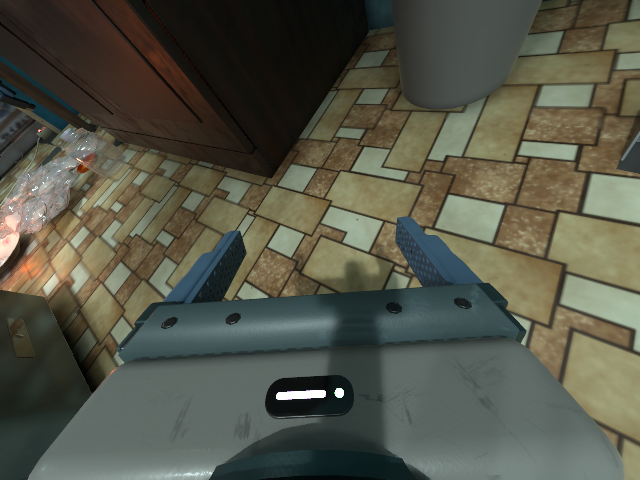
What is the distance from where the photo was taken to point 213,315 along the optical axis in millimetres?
73

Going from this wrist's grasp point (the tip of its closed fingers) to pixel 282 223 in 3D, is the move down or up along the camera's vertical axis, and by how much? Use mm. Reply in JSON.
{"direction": "up", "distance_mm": 30}

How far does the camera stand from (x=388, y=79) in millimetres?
529

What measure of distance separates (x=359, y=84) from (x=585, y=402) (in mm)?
662

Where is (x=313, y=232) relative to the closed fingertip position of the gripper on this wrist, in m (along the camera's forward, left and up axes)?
(0.250, 0.011, 0.011)

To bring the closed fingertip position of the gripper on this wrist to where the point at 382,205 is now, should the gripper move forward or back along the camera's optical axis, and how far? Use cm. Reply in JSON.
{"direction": "forward", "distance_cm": 22.4}

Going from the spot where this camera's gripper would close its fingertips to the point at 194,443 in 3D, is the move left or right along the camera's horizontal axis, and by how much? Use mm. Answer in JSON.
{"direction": "left", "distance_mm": 23}

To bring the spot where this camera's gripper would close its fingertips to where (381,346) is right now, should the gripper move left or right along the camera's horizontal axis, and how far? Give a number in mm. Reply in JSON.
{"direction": "right", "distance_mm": 17}

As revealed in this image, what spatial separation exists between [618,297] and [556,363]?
99 millimetres

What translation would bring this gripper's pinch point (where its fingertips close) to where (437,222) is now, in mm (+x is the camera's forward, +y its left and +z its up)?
(178, -180, 24)

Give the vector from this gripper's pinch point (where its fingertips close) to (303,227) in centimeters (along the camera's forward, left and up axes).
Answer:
(26.3, 3.1, 2.1)

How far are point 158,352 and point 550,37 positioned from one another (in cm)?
72.0

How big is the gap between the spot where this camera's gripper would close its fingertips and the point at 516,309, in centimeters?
26.7

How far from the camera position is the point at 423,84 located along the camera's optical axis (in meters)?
0.409

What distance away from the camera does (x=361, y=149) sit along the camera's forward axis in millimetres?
462

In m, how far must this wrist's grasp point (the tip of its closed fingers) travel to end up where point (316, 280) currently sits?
0.218

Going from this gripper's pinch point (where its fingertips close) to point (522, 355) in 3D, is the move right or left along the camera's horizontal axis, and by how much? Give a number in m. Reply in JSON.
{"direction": "right", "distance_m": 0.048}

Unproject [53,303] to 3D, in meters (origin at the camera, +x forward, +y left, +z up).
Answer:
(0.613, 0.728, -0.173)

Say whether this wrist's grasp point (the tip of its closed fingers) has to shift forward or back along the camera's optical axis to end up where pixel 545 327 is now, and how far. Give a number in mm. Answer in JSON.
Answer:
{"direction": "forward", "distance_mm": 85}

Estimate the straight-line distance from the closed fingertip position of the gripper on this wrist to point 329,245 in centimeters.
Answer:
22.8
